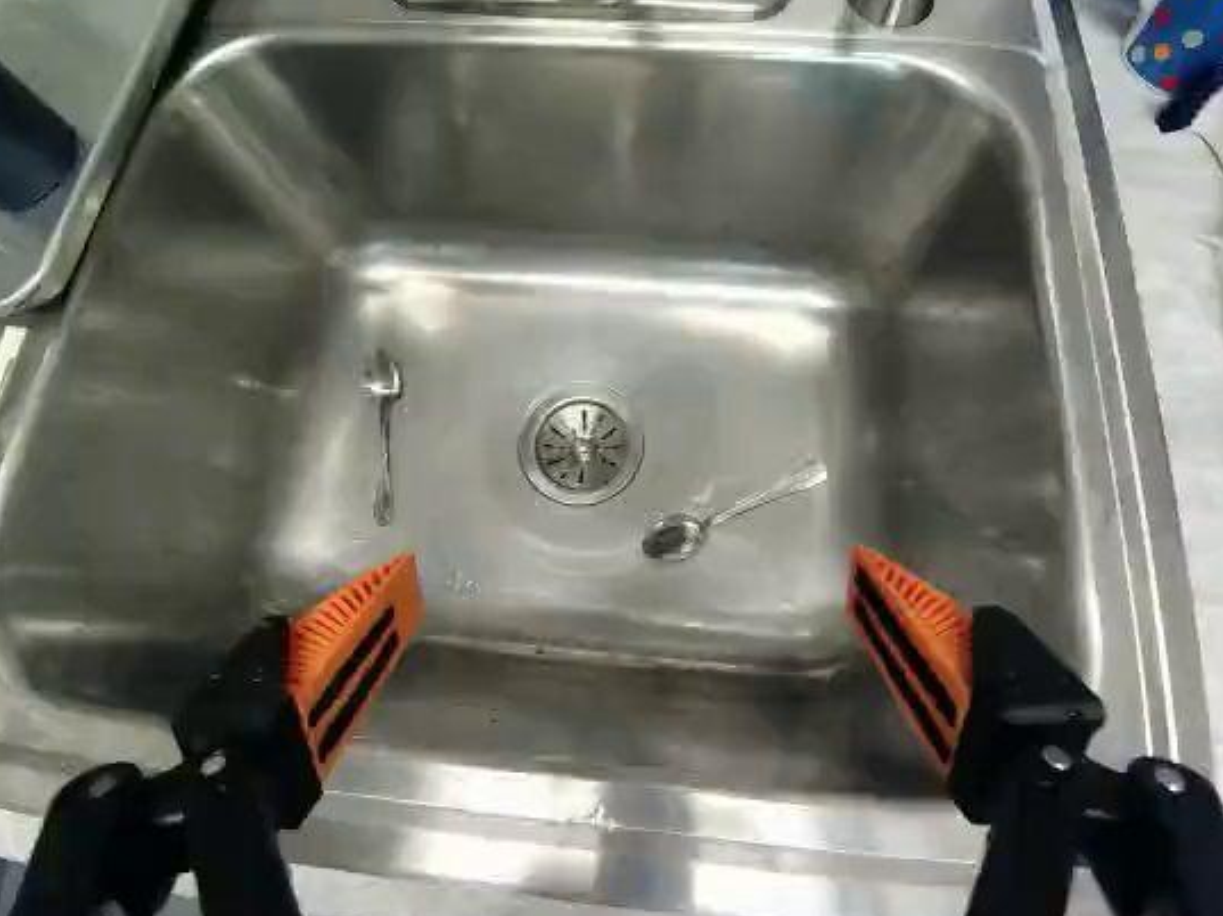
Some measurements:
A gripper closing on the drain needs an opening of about 10.8 cm.
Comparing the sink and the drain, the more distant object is the drain.
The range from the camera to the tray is 35.5 cm.
